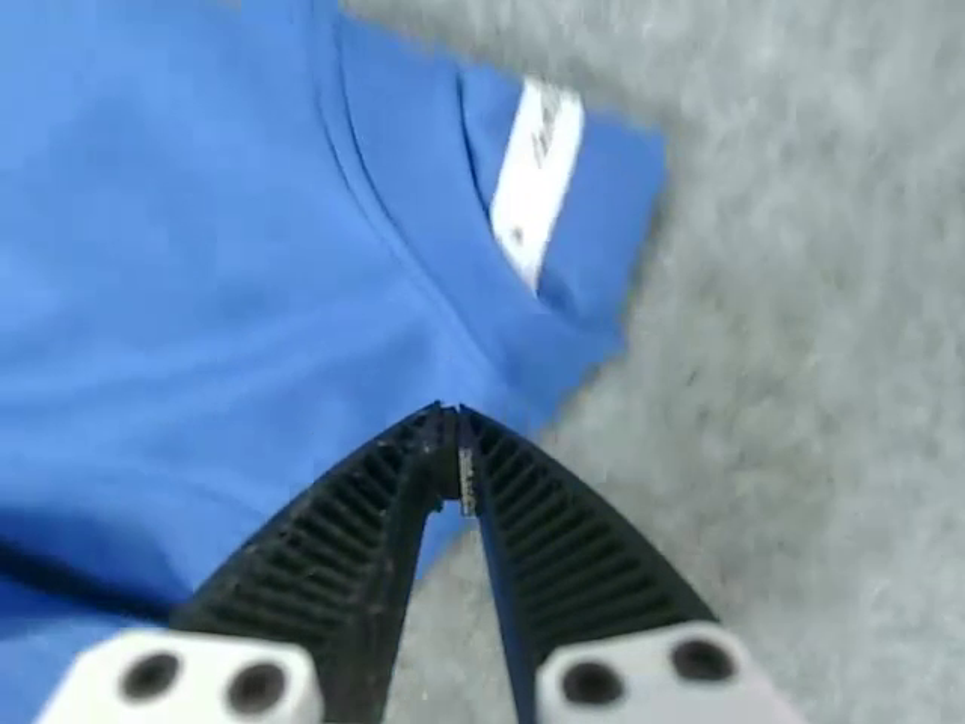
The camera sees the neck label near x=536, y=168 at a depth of 14 cm.
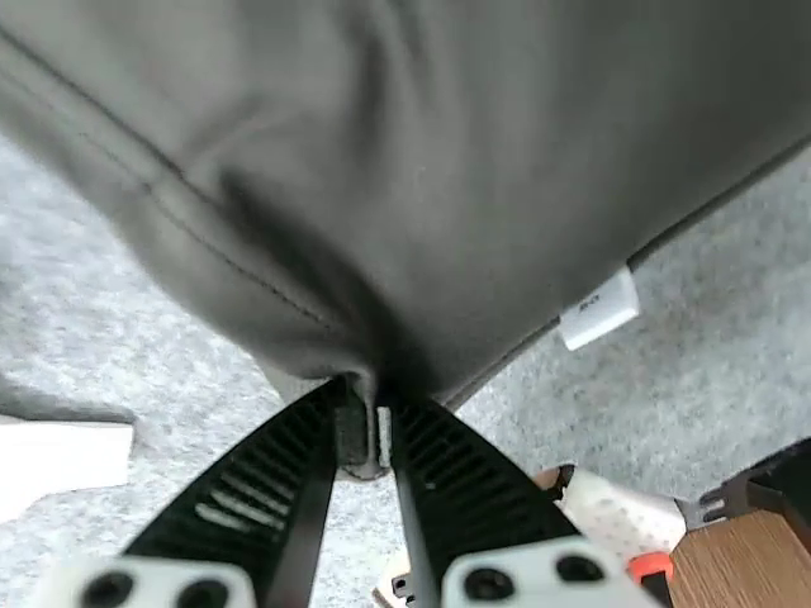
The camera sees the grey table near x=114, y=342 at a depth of 17 cm.
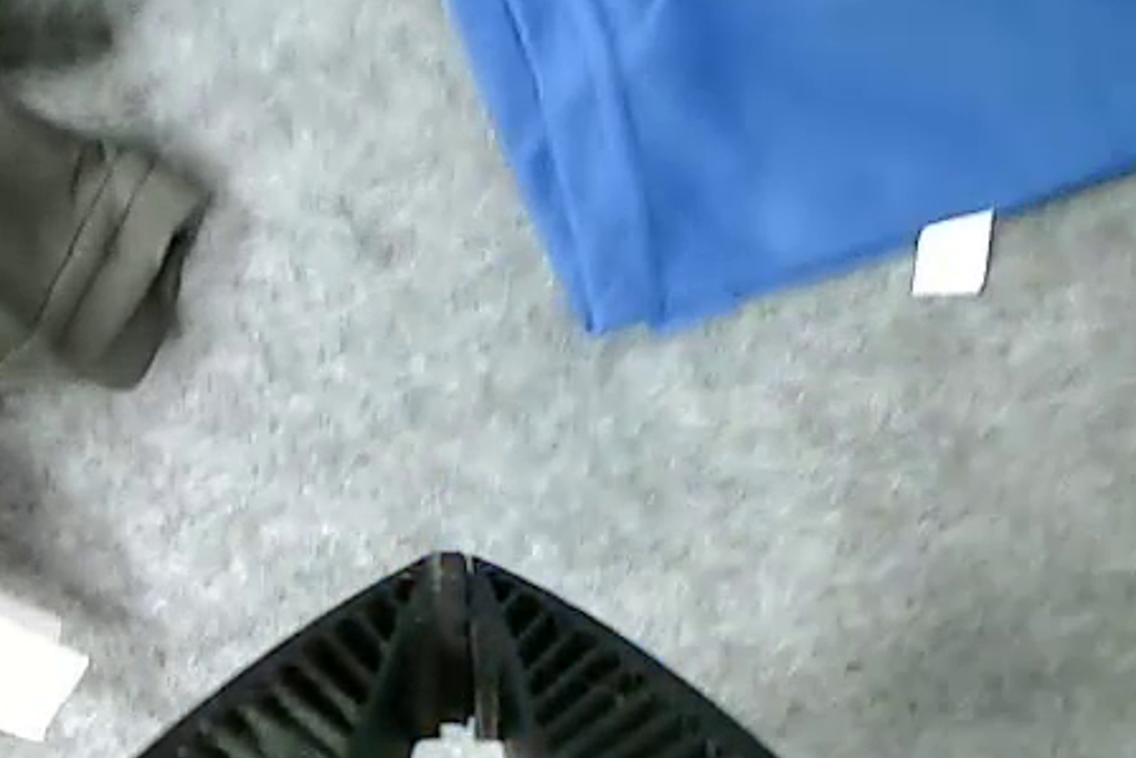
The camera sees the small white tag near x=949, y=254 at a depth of 24 cm.
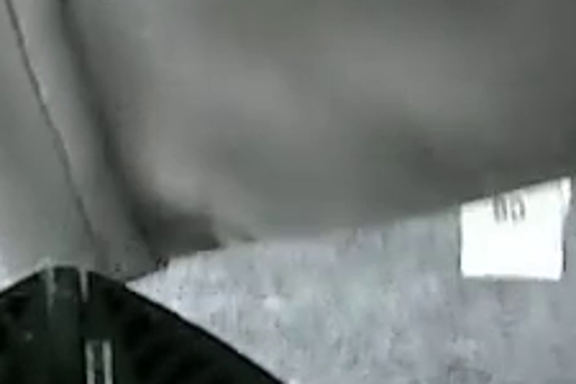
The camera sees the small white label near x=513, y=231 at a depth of 19 cm.
